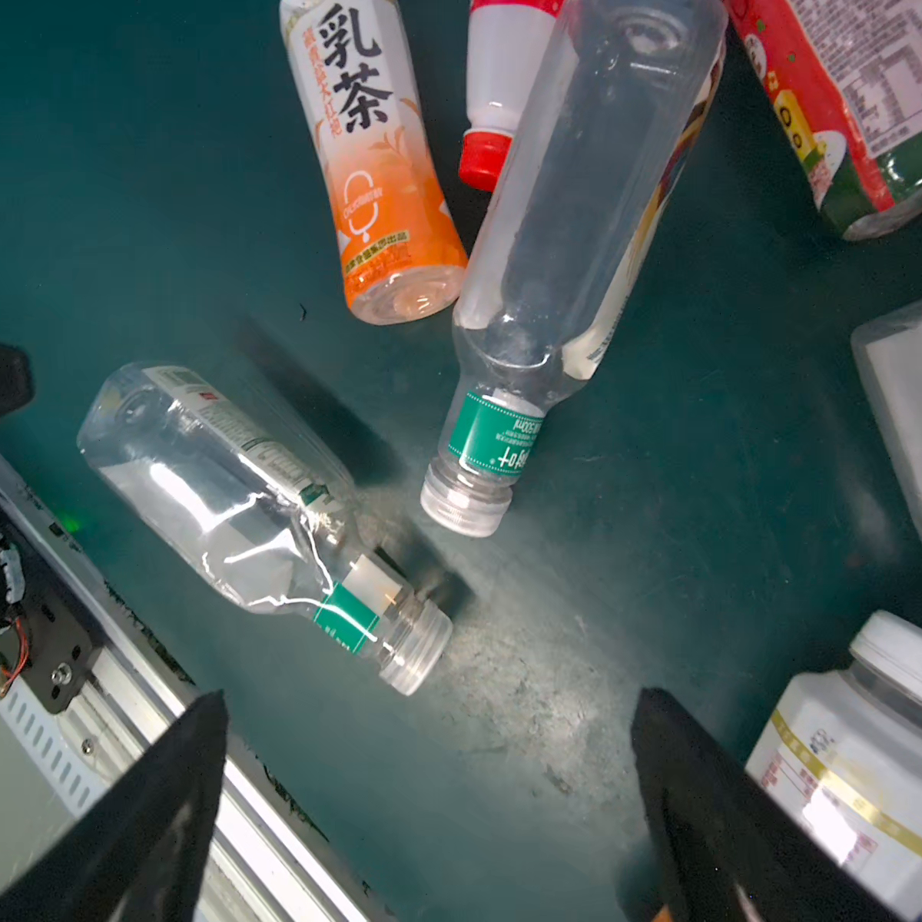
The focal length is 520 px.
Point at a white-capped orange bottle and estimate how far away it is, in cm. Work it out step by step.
Location: (404, 257)
Opposite edges: (322, 166), (426, 141)
Apparent size = √((426 − 322)² + (166 − 141)²) = 107 px
Real size ≈ 4.9 cm
Depth = focal length × real size ÷ apparent size = 520 × 4.9 ÷ 107 = 23.8 cm
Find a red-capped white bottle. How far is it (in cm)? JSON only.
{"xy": [502, 65], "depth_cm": 22.3}
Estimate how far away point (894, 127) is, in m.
0.164
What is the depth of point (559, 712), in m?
0.255
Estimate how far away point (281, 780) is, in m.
0.310
